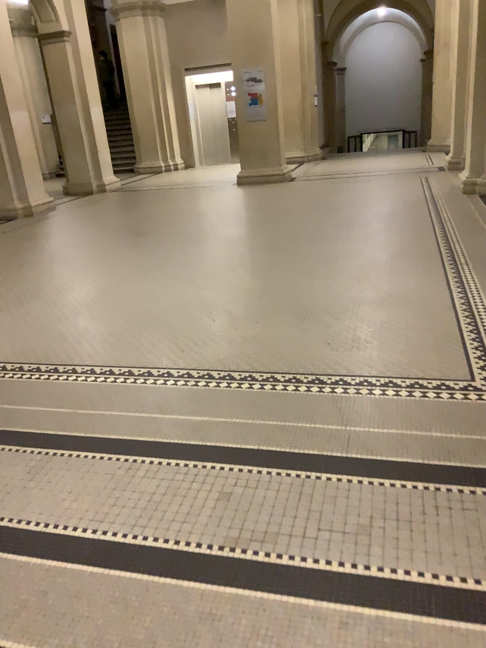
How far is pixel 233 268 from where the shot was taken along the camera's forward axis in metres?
4.99

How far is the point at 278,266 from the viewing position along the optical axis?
4.95 m

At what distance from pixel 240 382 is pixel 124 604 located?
1.44 meters

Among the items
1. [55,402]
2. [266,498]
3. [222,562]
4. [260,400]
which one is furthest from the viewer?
[55,402]

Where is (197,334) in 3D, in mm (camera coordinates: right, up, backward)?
(-300, -116, -3625)

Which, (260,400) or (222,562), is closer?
(222,562)

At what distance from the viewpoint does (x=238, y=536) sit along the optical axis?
6.13 ft

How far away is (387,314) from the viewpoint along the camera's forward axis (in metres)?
3.63

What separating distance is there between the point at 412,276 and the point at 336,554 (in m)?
3.00

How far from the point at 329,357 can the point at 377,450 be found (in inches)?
36.4

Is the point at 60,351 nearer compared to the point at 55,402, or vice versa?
the point at 55,402

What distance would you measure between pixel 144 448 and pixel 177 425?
216 millimetres

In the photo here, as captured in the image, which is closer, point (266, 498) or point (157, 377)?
point (266, 498)

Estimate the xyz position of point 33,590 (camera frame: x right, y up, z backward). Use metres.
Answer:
(-0.67, -0.88, -1.73)

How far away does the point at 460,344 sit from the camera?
3.09m

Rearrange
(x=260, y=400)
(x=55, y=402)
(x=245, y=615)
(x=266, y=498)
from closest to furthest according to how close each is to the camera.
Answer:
(x=245, y=615), (x=266, y=498), (x=260, y=400), (x=55, y=402)

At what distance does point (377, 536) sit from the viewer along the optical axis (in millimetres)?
1812

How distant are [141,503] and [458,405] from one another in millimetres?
1487

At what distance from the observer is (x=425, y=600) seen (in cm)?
157

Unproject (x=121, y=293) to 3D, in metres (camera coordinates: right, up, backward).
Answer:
(-1.03, 0.20, -4.58)

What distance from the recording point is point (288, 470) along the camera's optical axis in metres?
2.17

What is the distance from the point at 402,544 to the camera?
1.77m

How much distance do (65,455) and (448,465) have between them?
5.40 ft
